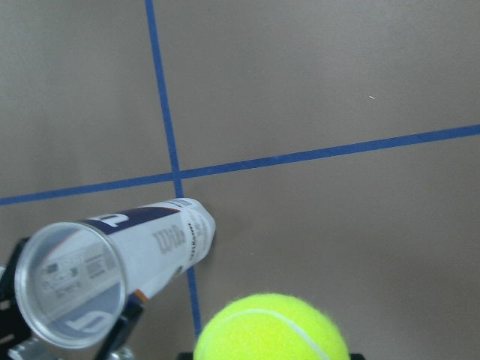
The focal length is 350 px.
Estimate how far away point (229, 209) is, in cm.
41.0
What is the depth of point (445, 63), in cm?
35.4
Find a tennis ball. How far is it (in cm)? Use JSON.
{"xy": [262, 326], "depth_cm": 13.7}
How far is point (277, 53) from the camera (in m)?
0.393
